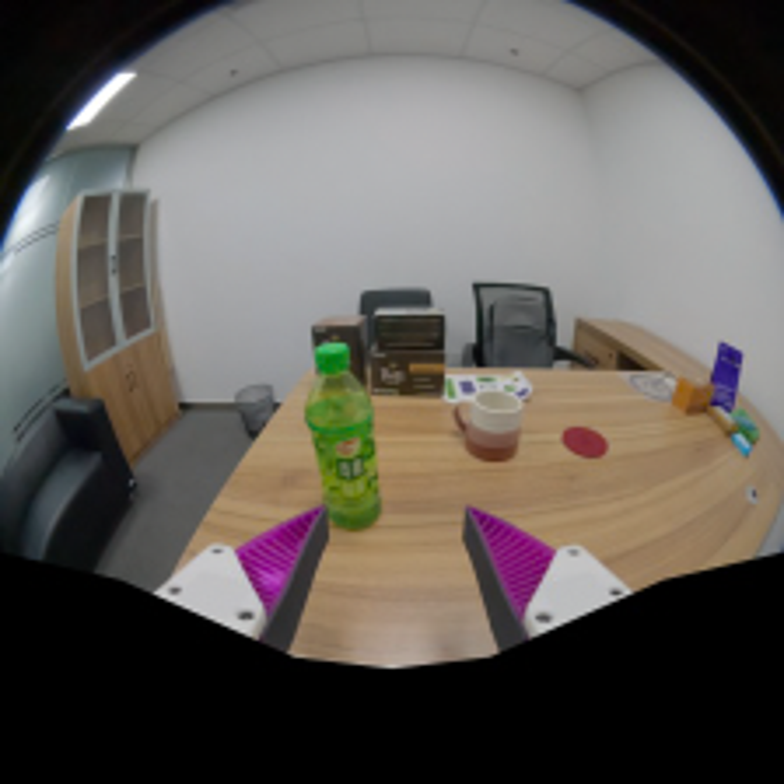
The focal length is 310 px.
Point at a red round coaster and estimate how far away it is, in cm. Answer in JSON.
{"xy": [589, 446], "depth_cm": 41.8}
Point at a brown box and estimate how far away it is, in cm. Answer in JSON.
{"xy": [407, 351], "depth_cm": 56.9}
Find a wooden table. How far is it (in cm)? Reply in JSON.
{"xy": [526, 491], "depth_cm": 35.2}
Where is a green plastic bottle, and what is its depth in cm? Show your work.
Pixel: (341, 442)
Edge pixels: (314, 439), (374, 434)
Size in the image = √((374 - 314)² + (439 - 434)²) = 60 px
Real size ≈ 5.5 cm
Distance from the camera = focal length · real size / size in the image = 310 · 5.5 / 60 = 28.4 cm
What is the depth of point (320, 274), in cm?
166.1
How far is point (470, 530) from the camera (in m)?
0.127
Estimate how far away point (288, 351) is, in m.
1.871
